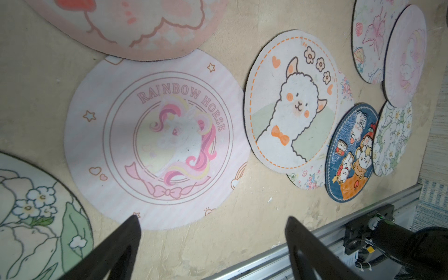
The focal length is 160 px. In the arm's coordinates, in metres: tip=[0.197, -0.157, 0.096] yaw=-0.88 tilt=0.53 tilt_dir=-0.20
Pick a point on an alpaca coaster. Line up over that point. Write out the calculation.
Alpaca coaster: pixel (290, 102)
Where the gripper would land: (187, 176)
Offset right in the picture: about 0.143 m
Offset up in the picture: about 0.076 m
Picture right, in the arm's axes = (cos(yaw), sin(yaw)) = (cos(-0.88), sin(-0.88)) = (0.637, -0.771)
Picture up, in the arm's axes = (-sin(yaw), cos(yaw)) = (0.771, 0.637)
Move = offset right * picture right + offset up * picture up = 0.143 * (0.637, -0.771) + 0.076 * (0.771, 0.637) = (0.150, -0.062) m
New position = tip + move = (0.197, -0.157) + (0.150, -0.062) = (0.347, -0.219) m
Length of the move = sqrt(0.150^2 + (-0.062)^2) = 0.162 m
Already lined up (within 0.02 m)? 0.162 >= 0.02, so no
